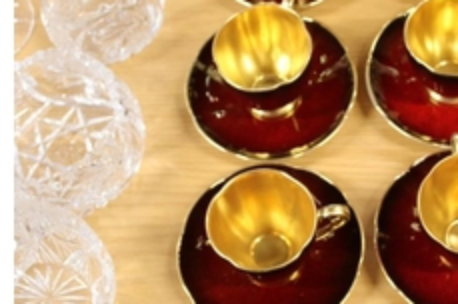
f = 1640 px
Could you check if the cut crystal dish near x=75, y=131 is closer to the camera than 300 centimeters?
Yes.
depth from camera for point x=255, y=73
116.2 centimeters.
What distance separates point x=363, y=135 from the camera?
112.9 centimeters.
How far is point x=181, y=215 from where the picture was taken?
110.4 centimeters.
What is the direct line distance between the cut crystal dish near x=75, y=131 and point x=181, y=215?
10.4 centimeters.
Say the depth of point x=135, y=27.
119.4 centimeters.
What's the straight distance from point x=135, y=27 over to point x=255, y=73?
10.0 centimeters.
